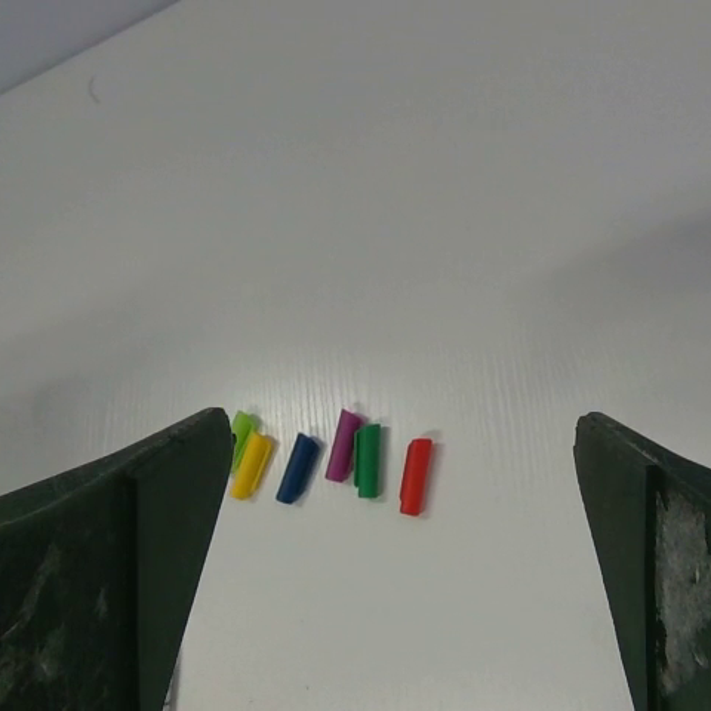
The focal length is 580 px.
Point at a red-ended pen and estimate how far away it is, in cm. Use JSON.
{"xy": [421, 448], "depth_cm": 32.0}
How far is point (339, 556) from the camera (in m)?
0.330
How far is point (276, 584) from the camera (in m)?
0.340
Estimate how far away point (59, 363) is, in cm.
46.1
